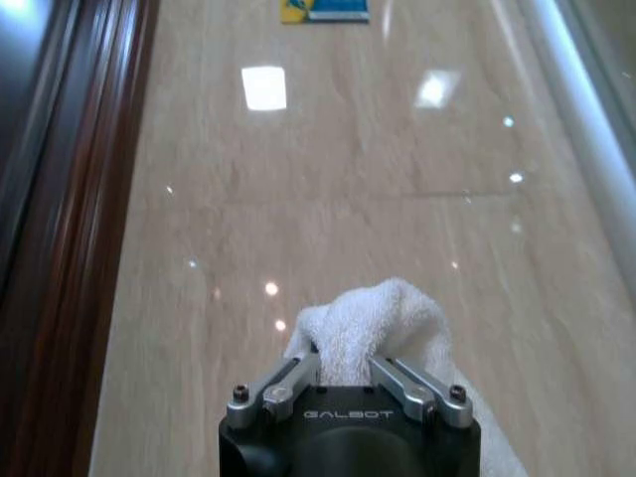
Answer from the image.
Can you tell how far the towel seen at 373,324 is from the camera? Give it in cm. 17.4 cm
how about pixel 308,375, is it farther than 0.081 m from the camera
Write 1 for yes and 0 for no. 1
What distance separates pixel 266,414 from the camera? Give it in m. 0.124 m
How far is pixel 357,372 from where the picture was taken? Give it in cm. 16.5 cm
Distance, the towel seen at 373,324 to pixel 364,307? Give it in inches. 0.4 in
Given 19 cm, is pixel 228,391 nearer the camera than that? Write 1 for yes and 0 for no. 0
